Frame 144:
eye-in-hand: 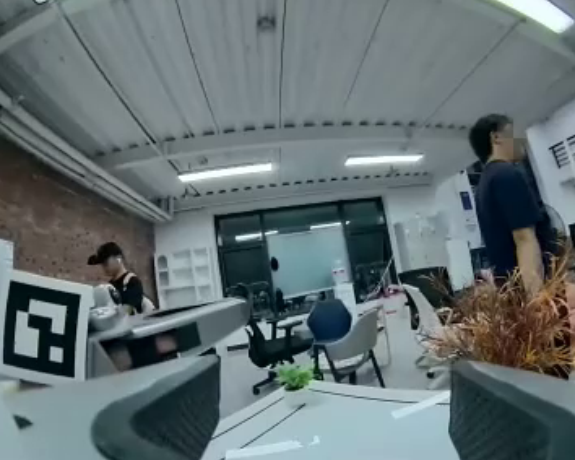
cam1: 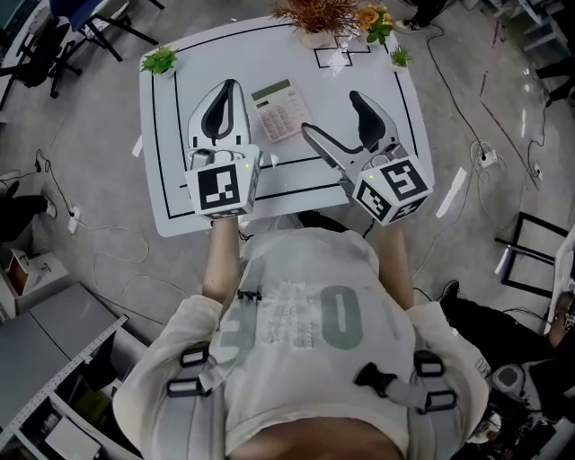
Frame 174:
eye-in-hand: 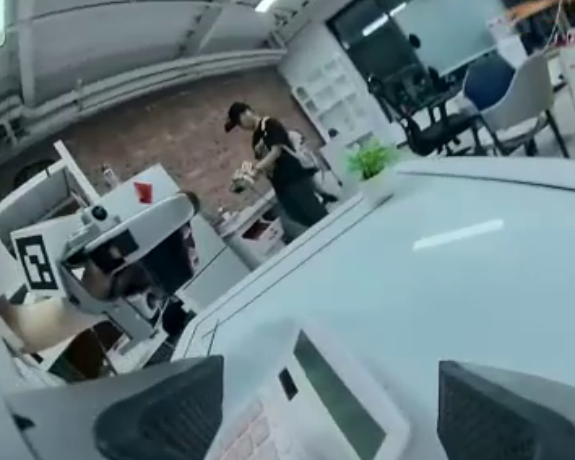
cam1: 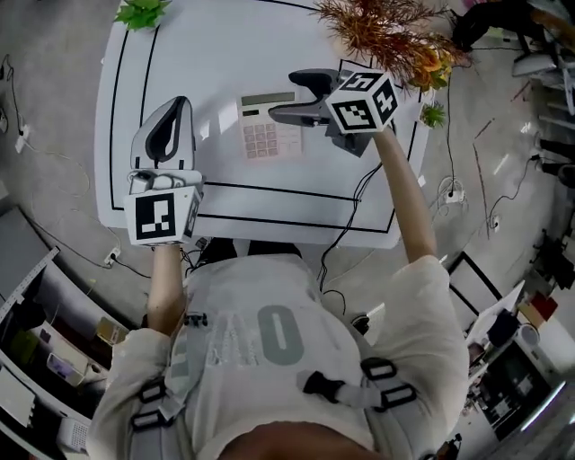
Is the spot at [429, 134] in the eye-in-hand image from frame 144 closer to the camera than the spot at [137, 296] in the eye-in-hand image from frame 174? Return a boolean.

false

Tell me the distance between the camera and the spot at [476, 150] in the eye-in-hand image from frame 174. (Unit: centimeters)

105

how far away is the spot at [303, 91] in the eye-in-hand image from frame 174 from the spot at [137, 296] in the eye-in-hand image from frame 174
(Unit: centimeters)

441

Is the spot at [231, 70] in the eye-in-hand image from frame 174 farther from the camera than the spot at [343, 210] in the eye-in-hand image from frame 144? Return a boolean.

false

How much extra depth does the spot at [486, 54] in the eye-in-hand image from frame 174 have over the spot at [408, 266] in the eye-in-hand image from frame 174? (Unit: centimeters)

223

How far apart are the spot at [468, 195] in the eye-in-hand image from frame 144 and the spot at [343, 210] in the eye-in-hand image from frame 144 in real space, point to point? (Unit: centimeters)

259

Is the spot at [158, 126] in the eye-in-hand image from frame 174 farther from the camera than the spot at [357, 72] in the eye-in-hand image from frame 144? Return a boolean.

true

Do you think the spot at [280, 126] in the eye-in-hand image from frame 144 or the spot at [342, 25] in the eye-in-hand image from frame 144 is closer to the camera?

spot at [342, 25] in the eye-in-hand image from frame 144

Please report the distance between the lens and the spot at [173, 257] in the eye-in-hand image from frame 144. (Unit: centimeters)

413

